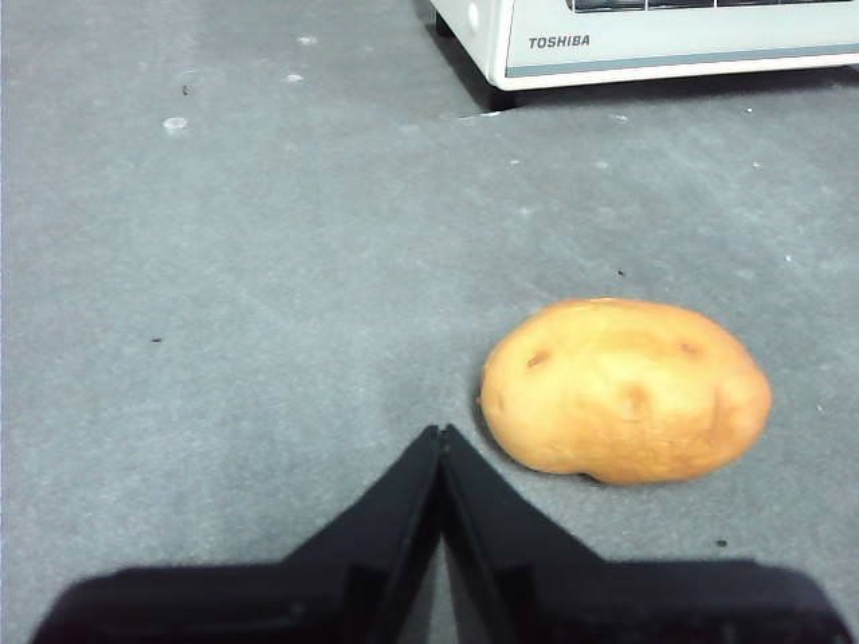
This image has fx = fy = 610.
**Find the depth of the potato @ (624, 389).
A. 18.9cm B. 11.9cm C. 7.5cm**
A. 18.9cm

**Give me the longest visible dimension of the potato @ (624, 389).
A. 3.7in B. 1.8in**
A. 3.7in

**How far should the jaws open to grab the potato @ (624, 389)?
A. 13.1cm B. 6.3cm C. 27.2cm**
B. 6.3cm

